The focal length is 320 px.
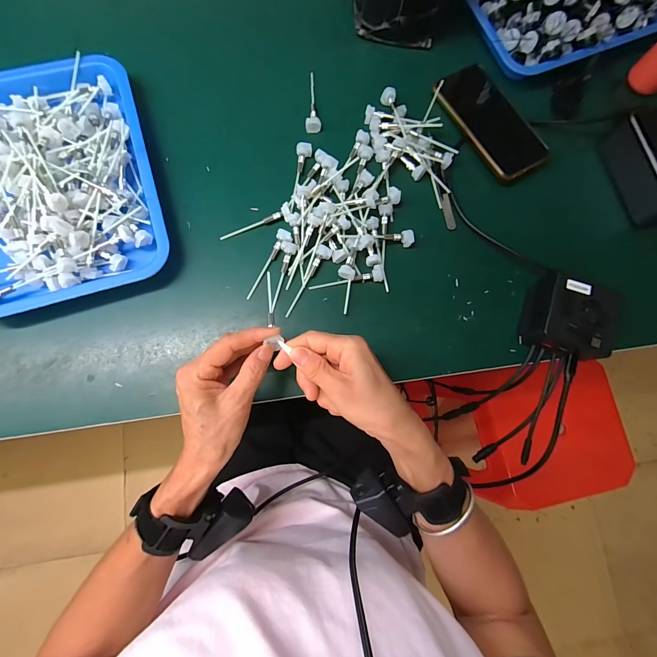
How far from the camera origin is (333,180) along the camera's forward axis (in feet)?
1.23

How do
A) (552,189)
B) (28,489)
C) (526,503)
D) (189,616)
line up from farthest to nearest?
(28,489) → (526,503) → (552,189) → (189,616)

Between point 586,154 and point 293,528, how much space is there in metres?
0.64

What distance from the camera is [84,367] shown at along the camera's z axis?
1.110 ft

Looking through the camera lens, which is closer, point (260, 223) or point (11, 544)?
point (260, 223)

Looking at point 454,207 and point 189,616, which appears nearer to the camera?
point 189,616

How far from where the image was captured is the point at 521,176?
39.8cm

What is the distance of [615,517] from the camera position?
1.32 metres

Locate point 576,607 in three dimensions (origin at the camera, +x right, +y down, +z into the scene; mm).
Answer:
(853, 956, 1090)

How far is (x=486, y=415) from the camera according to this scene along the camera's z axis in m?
0.66

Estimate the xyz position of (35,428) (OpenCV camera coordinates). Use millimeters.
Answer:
(-301, 103, 327)

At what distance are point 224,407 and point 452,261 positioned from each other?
30.6 cm

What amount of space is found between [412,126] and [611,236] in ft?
1.01

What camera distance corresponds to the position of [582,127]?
1.486ft

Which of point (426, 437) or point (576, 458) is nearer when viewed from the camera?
point (426, 437)

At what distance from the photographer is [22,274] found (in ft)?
1.09

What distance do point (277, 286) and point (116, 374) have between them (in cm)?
19.5

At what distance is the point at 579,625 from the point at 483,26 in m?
1.68

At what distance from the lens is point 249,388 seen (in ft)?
0.87

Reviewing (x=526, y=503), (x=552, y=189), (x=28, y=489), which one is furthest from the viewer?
(x=28, y=489)

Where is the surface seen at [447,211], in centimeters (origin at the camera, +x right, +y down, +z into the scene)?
(14.7, -14.5, 39.3)

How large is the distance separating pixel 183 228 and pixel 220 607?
1.175ft

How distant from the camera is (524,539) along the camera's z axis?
1133 mm
